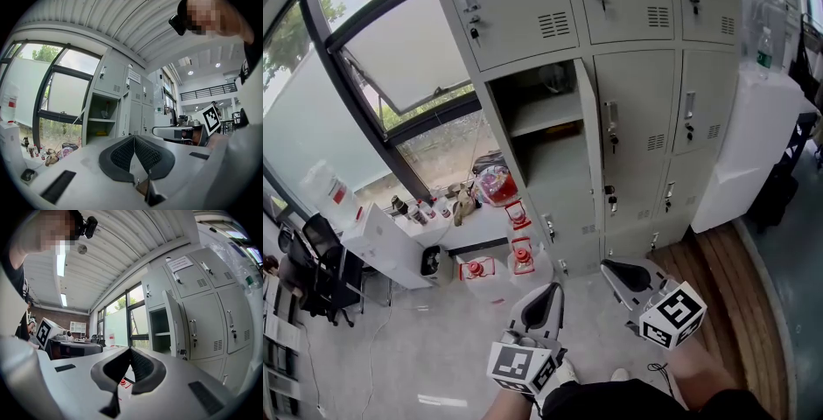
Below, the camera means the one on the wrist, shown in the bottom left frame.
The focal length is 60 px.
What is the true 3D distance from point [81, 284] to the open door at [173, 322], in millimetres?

2637 mm.

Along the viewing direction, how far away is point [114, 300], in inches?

96.6 in.

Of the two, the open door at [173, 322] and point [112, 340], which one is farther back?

Point [112, 340].

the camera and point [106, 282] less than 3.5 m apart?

Yes.

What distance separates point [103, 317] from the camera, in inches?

116.4 in.

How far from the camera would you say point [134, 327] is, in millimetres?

1748 mm.

